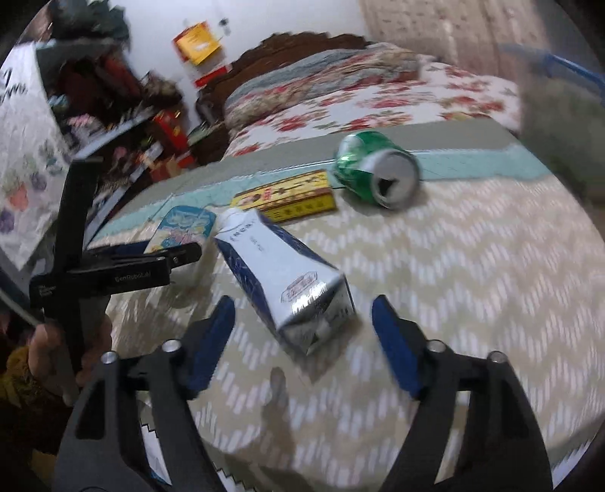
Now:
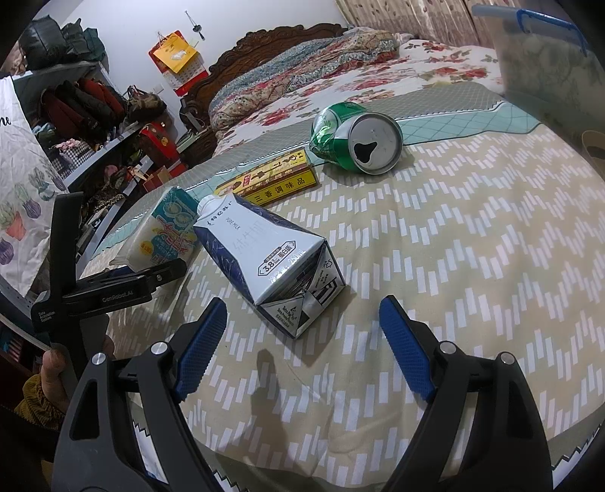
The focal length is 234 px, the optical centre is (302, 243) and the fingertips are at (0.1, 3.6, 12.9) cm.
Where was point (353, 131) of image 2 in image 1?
[378, 167]
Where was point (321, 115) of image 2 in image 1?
[347, 140]
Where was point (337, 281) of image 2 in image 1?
[348, 308]
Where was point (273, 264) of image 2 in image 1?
[296, 292]
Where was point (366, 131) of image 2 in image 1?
[390, 167]
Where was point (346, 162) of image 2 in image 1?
[365, 193]
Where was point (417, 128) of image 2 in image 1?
[434, 164]
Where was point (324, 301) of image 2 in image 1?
[335, 324]
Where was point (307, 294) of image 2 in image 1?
[321, 317]
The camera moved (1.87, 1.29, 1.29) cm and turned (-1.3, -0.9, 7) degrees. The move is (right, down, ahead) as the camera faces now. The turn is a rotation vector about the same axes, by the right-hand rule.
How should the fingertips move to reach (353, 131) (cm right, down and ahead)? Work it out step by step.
Match in image 1: (378, 167)
Lens distortion: too large to triangulate
Estimated depth ≈ 17.5 cm
Right of the camera ≈ 4.2 cm
Down from the camera ≈ -9.2 cm
Offset = (right, down, depth) − fingertips = (4.2, -9.2, 17.5) − (0.1, 3.6, 12.9) = (4.1, -12.8, 4.6) cm
Between the fingers? no
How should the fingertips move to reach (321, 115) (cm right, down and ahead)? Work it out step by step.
Match in image 1: (347, 140)
Lens distortion: large, but it mostly cancels out here
Without the rotation = (347, 140) rotated by (1.3, 0.9, -7) degrees = (338, 128)
Disparity in x = 338 − 321 = 17 px
Pixels from centre = 338 − 302 = 36 px
Depth = (focal length × move right − pixels from centre × move ahead) ÷ disparity = (234 × 1.87 − 36 × 1.29) ÷ 17 = (437.58 − 46.44) ÷ 17 = 391.14 ÷ 17 = 23.0 cm
Right of the camera ≈ 2.1 cm
Down from the camera ≈ -14.0 cm
Offset = (right, down, depth) − fingertips = (2.1, -14.0, 23.0) − (0.1, 3.6, 12.9) = (2.0, -17.6, 10.1) cm
Between the fingers? no
